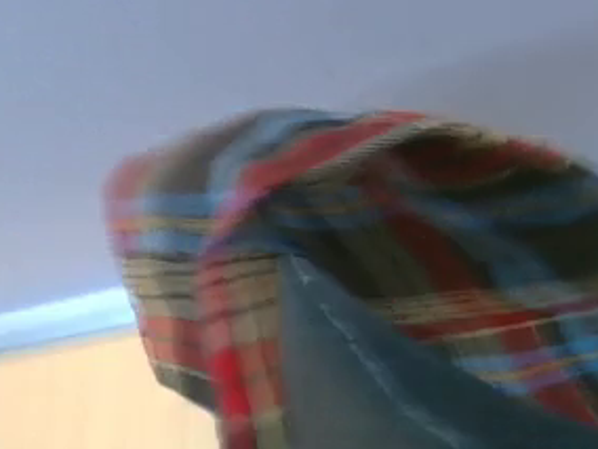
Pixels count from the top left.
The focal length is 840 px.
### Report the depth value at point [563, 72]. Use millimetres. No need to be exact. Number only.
387

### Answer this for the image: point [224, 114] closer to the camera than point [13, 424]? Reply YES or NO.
YES

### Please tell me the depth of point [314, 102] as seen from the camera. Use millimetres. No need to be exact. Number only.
400

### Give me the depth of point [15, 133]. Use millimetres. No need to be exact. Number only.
412

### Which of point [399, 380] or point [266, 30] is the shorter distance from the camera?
point [399, 380]

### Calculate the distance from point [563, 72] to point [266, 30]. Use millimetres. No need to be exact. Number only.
136

